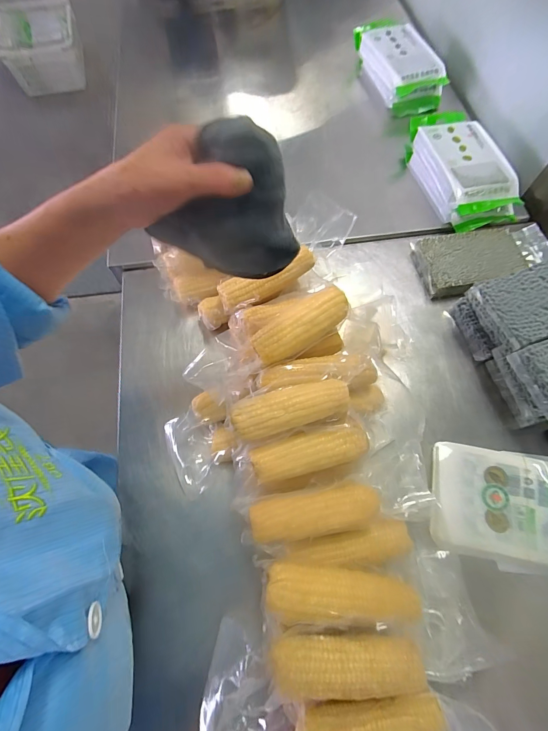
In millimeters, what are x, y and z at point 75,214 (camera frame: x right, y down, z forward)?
(-167, -127, 282)

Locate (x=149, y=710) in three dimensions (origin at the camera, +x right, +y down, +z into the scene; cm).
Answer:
(-15.5, 43.0, 41.7)

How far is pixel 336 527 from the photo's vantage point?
1.218 feet

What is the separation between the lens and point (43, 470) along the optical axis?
0.238m

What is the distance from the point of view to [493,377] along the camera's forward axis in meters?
0.525

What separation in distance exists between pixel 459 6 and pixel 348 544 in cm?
198.4

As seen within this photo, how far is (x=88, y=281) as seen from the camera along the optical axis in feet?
4.935

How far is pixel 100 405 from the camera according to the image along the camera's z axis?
152.7 centimetres

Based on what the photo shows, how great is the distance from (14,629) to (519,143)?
110.3cm

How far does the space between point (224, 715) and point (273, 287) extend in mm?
519

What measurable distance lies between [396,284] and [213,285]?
0.320m

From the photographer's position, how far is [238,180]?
275 millimetres

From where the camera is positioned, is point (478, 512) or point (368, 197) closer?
point (478, 512)

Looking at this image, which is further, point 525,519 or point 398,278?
point 398,278

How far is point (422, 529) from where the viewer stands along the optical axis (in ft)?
1.432

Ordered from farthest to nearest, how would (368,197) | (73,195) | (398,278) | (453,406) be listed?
(368,197) > (398,278) > (453,406) > (73,195)

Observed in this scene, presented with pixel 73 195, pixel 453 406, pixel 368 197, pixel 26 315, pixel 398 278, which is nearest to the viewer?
pixel 73 195

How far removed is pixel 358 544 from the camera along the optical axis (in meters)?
0.400

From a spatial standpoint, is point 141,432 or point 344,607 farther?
point 141,432

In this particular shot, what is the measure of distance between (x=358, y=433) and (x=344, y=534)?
0.122 metres

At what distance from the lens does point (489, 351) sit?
0.516 meters

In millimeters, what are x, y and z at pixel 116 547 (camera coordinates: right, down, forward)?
(-123, 142, 262)

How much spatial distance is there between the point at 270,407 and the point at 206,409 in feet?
0.396
